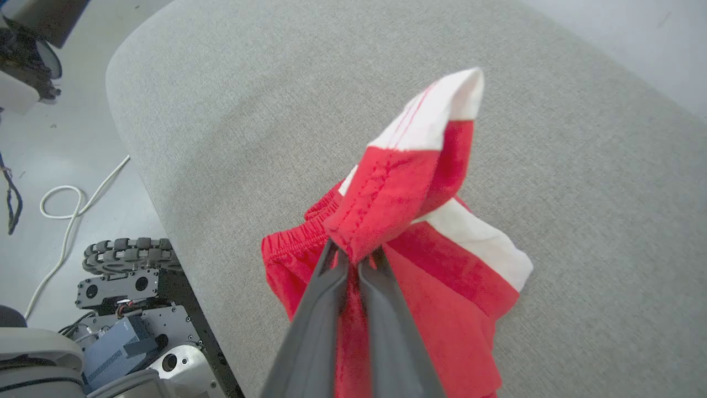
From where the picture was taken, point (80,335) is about 18 in away.
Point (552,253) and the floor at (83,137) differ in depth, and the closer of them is point (552,253).
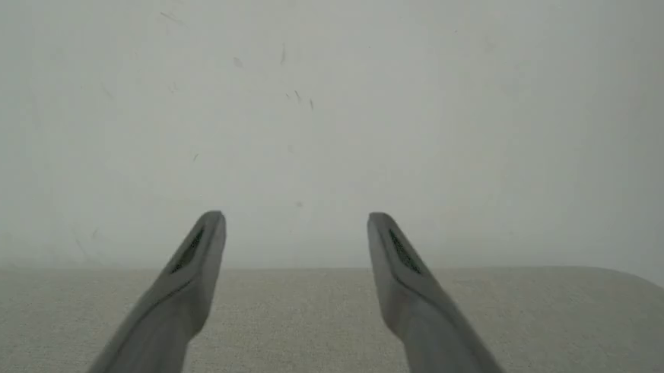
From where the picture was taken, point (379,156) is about 22 in away.
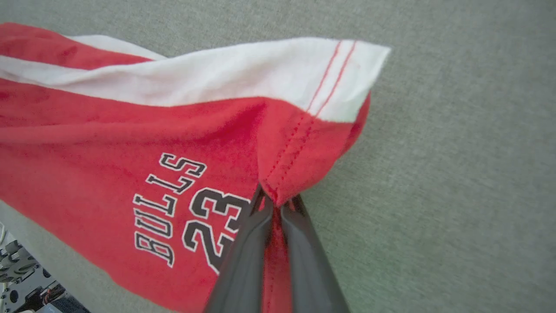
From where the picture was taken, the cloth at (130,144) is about 5 in away.
